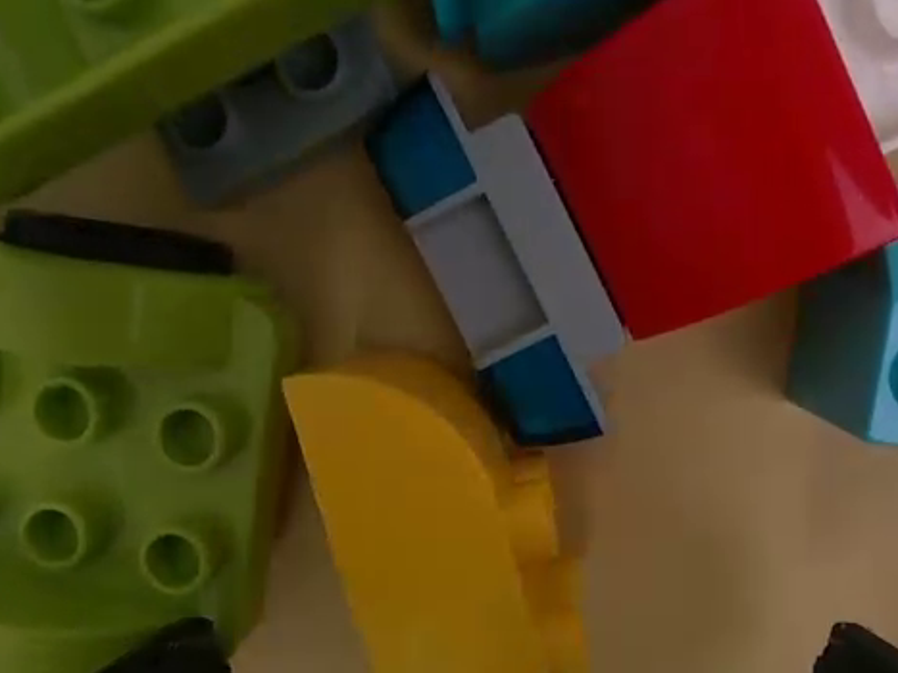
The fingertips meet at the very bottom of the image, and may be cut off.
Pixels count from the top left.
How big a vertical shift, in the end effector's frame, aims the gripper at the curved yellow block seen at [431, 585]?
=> Go 17 millimetres up.
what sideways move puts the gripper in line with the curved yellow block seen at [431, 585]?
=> Just about 10 millimetres to the left.
